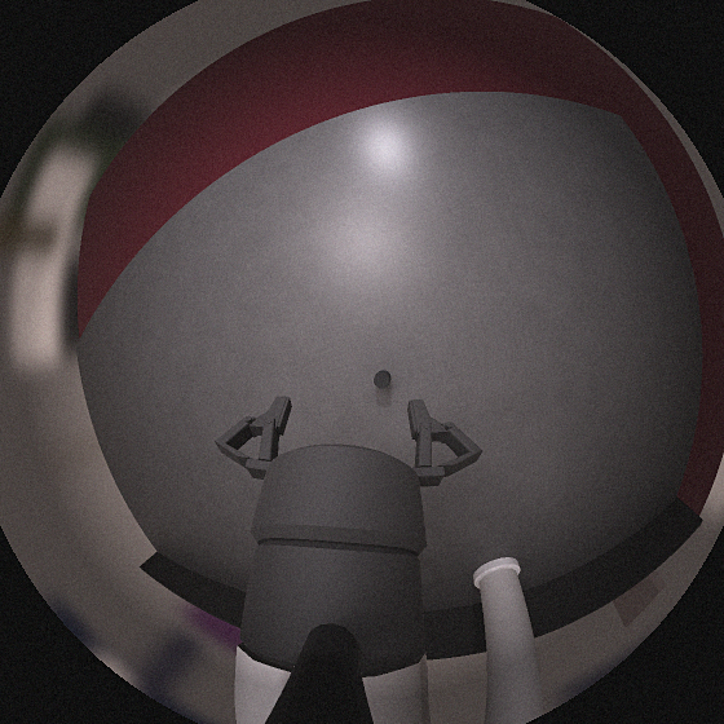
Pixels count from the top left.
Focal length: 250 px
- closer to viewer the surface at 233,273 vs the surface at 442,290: The surface at 442,290
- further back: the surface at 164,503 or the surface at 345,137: The surface at 164,503
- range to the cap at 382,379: 27 centimeters
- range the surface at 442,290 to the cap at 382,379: 12 centimeters
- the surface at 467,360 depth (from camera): 27 centimeters
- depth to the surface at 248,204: 29 centimeters
